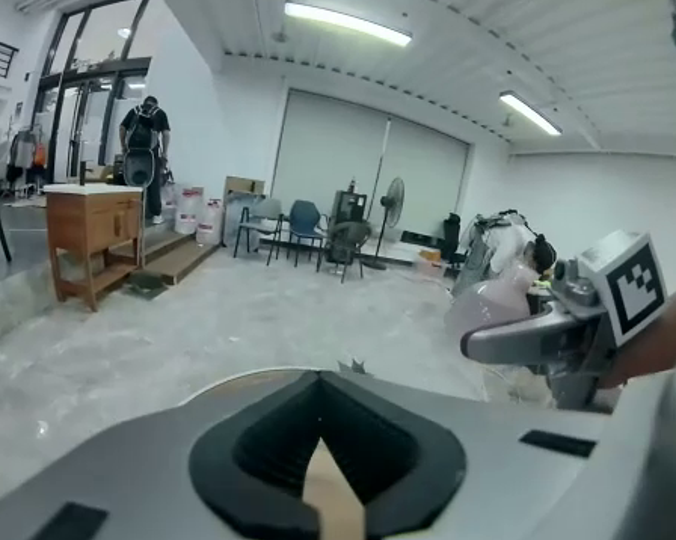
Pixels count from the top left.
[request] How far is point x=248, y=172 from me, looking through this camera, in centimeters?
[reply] 307.2
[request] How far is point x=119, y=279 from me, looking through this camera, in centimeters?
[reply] 132.7
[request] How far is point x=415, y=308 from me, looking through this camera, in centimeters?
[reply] 228.7
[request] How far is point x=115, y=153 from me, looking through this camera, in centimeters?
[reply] 260.9
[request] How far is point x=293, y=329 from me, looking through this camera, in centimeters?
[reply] 147.4
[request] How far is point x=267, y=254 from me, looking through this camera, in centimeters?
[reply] 299.6
